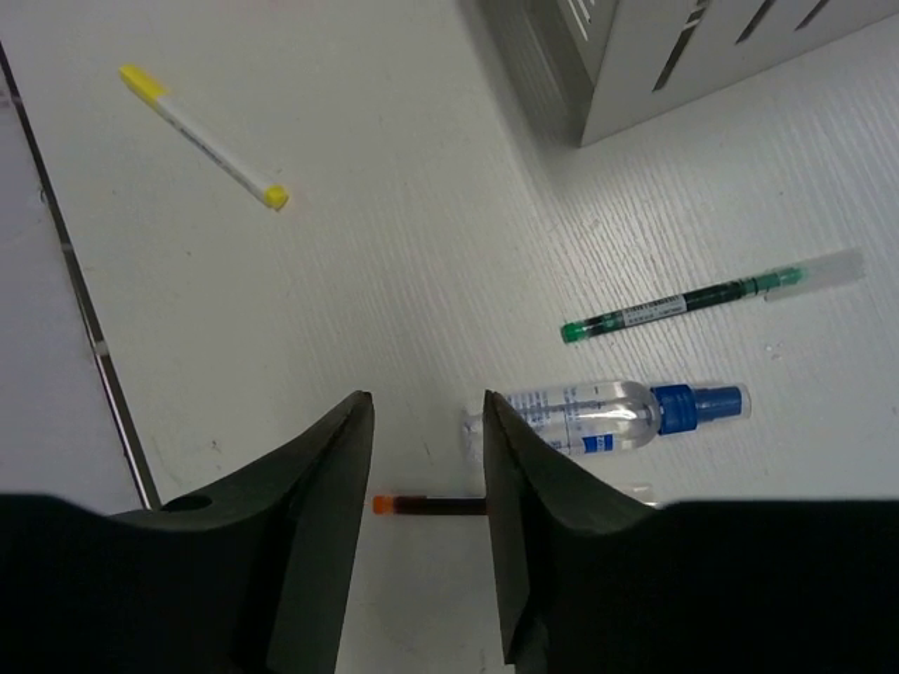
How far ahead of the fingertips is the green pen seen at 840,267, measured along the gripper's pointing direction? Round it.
11 cm
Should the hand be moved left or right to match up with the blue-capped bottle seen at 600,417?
right
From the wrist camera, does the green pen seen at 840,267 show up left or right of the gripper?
right
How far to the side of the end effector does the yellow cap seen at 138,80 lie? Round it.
left by 17 cm
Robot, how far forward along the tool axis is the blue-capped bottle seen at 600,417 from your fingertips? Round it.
5 cm
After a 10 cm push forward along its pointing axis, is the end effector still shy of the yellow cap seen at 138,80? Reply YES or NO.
YES
